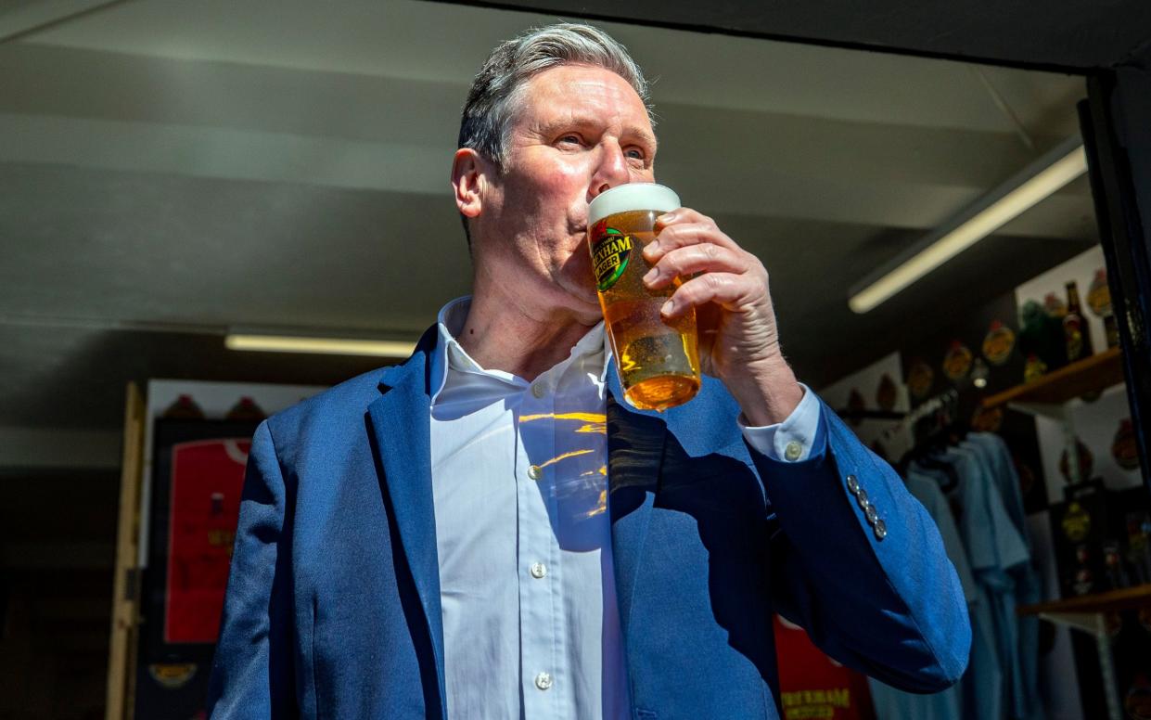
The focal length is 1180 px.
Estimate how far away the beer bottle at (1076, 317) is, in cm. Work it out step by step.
Edges: (1070, 281), (1079, 360)
Physical size ≈ 34.3 cm
Size in the image = √((1079 - 1070)² + (360 - 281)²) = 80 px
Distance from the camera = focal length × physical size / size in the image = 1180 × 34.3 / 80 = 505.9 cm
